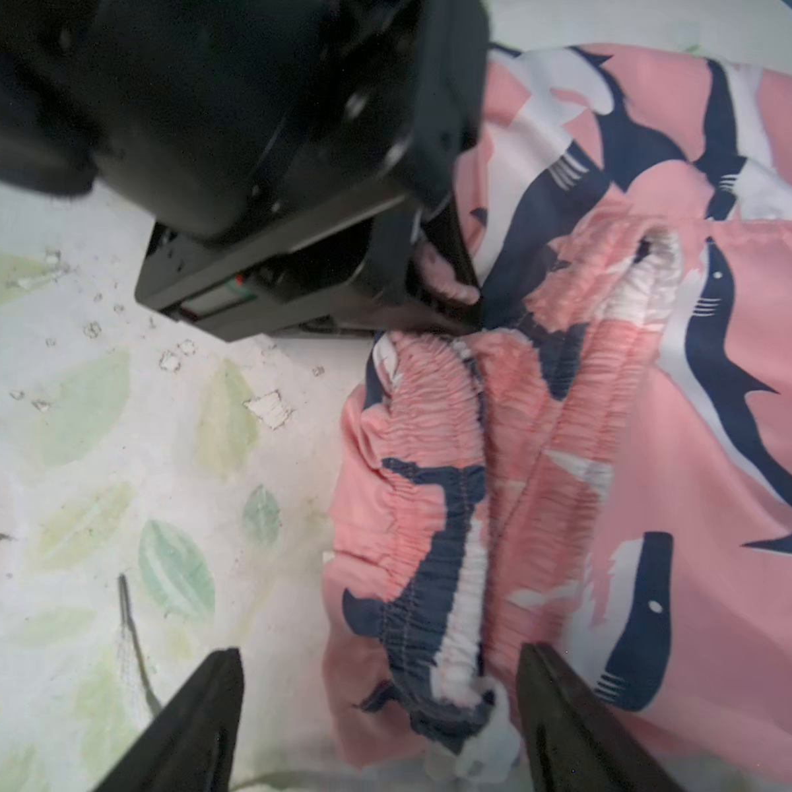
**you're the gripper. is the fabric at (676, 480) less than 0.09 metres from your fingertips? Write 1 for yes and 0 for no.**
0

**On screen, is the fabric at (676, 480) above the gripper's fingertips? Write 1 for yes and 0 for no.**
1

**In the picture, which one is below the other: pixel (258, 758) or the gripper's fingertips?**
pixel (258, 758)

